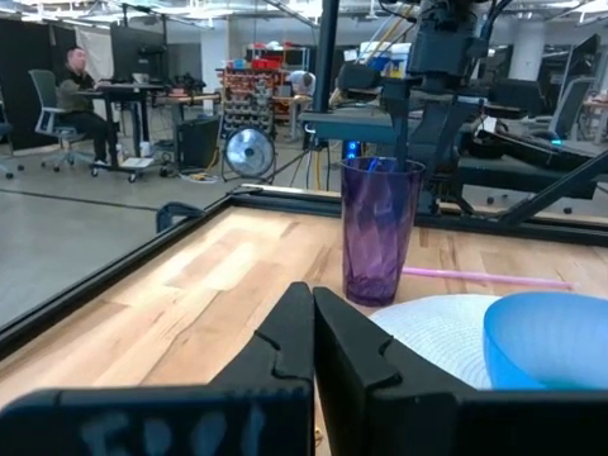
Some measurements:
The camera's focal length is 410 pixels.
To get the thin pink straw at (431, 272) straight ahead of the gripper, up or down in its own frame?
down

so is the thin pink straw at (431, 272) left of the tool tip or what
no

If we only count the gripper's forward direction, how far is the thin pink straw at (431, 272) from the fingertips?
roughly 269 millimeters

